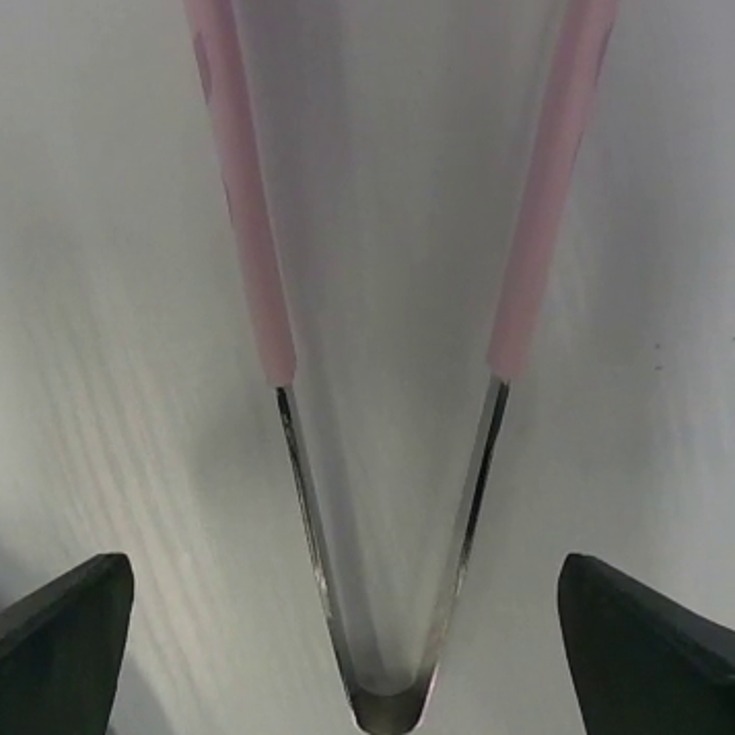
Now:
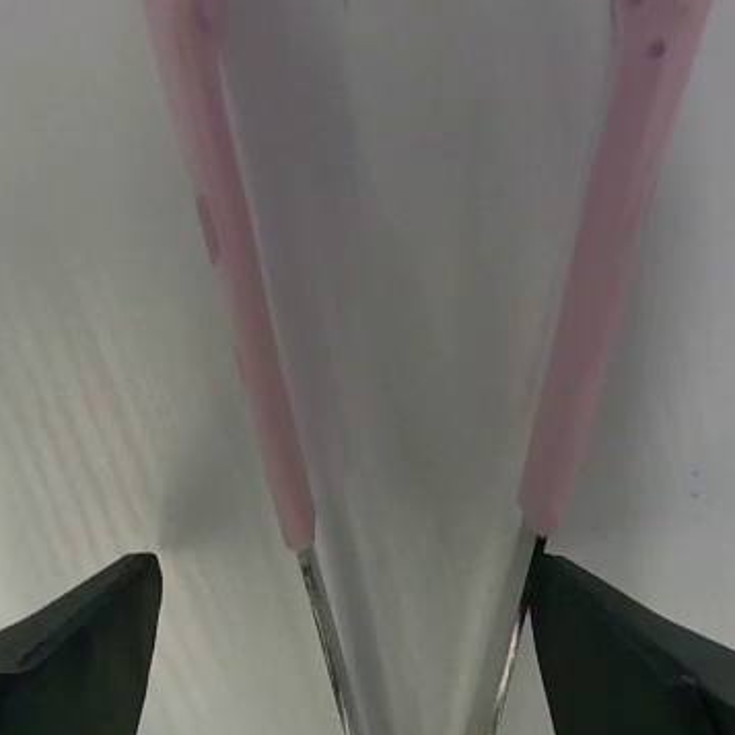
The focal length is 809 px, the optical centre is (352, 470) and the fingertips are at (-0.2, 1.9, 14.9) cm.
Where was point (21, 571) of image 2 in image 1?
[35, 451]
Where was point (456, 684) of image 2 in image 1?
[425, 553]
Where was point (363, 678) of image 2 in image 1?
[339, 545]
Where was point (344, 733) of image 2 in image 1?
[321, 609]
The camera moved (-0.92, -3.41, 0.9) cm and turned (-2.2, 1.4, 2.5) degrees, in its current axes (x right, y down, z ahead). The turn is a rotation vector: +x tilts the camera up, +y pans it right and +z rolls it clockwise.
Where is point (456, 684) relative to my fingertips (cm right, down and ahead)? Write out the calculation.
Match in image 1: (425, 553)
Lens distortion: small
Corrected for the turn = (425, 553) rotated by (2.2, -1.4, -2.5) degrees = (408, 519)
Shift in y = 519 − 684 = -165 px
Pixels from centre = 519 − 470 = 49 px
Depth = (focal length × move down − pixels from centre × move ahead) / shift = (809 × (-3.41) − 49 × 0.9) / (-165) = (-2758.69 − 44.1) / (-165) = -2802.79 / (-165) = 17.0 cm
Right of the camera = (x − centre x) × depth / focal length = (456 − 352) × 17.0 / 809 = 2.2 cm
Down from the camera = (y − centre y) × depth / focal length = (684 − 470) × 17.0 / 809 = 4.5 cm
Offset = (right, down, depth) − fingertips = (2.2, 4.5, 17.0) − (-0.2, 1.9, 14.9) = (2.4, 2.6, 2.1) cm
Between the fingers? no
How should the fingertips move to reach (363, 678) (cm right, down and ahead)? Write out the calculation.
Match in image 1: (339, 545)
Lens distortion: small
Corrected for the turn = (339, 545) rotated by (2.2, -1.4, -2.5) degrees = (322, 515)
Shift in y = 515 − 678 = -163 px
Pixels from centre = 515 − 470 = 45 px
Depth = (focal length × move down − pixels from centre × move ahead) / shift = (809 × (-3.41) − 45 × 0.9) / (-163) = (-2758.69 − 40.5) / (-163) = -2799.19 / (-163) = 17.2 cm
Right of the camera = (x − centre x) × depth / focal length = (363 − 352) × 17.2 / 809 = 0.2 cm
Down from the camera = (y − centre y) × depth / focal length = (678 − 470) × 17.2 / 809 = 4.4 cm
Offset = (right, down, depth) − fingertips = (0.2, 4.4, 17.2) − (-0.2, 1.9, 14.9) = (0.4, 2.5, 2.3) cm
Between the fingers? no
